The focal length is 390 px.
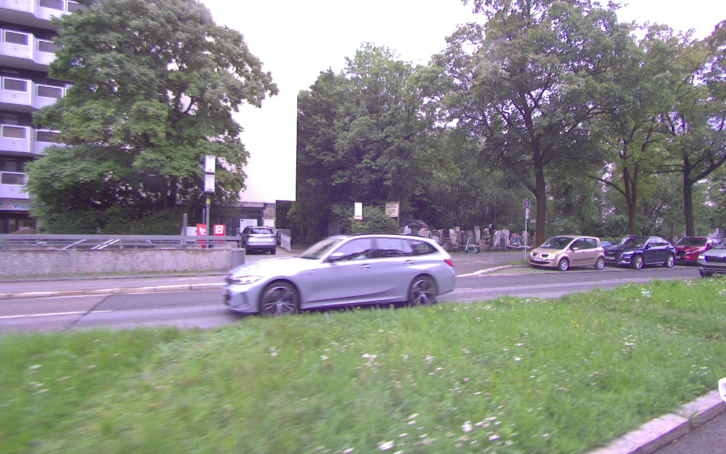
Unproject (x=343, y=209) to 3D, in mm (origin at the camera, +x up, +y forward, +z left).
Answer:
(1310, 29543, 1508)

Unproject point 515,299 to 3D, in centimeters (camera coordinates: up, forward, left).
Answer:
(-121, 677, -266)

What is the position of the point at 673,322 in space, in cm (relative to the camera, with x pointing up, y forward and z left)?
(-139, 590, -471)

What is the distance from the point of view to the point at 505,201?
4335 centimetres

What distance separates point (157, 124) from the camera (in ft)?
55.6

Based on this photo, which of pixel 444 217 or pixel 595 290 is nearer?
pixel 595 290

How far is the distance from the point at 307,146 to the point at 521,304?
25.1 meters

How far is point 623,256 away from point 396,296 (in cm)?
1784

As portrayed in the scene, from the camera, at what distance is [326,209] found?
35.2m

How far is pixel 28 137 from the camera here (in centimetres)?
2423

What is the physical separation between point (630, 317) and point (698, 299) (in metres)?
2.24

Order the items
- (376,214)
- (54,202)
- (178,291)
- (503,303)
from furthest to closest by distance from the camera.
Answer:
(376,214), (54,202), (178,291), (503,303)

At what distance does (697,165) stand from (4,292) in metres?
39.5

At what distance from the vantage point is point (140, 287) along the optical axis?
1026cm

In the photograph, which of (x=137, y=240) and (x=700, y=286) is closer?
(x=700, y=286)

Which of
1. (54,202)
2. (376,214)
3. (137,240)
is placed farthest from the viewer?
(376,214)

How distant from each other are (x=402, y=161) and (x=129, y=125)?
49.5 ft

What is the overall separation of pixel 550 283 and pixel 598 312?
5250 mm

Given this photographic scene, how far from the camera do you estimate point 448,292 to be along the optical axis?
7.82 meters

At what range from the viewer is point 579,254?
60.6ft

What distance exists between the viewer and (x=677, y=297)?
7.12 metres

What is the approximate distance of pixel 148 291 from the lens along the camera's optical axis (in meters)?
9.78

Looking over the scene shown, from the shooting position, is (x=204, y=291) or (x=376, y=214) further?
(x=376, y=214)
